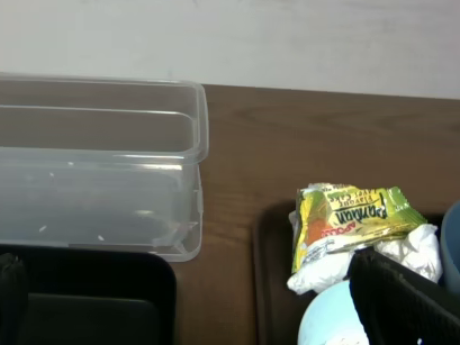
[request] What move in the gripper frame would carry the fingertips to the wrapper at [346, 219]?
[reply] right 126mm, down 106mm and forward 158mm
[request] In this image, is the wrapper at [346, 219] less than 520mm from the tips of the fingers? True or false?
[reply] true
